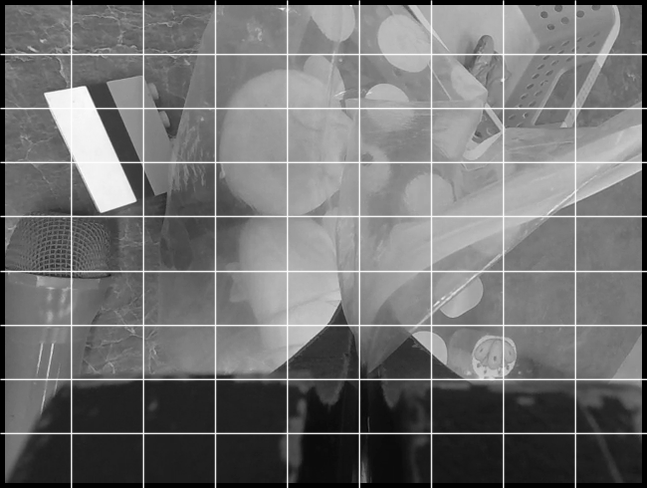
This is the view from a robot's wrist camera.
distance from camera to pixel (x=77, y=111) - 237 millimetres
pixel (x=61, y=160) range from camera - 260 millimetres
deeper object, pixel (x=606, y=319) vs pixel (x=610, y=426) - Pixel (x=606, y=319)
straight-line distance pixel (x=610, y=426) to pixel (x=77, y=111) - 268 millimetres
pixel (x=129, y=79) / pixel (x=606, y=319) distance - 598 millimetres
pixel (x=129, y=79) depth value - 246 millimetres
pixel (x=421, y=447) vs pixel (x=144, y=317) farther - Pixel (x=144, y=317)
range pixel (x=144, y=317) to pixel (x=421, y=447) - 280 millimetres
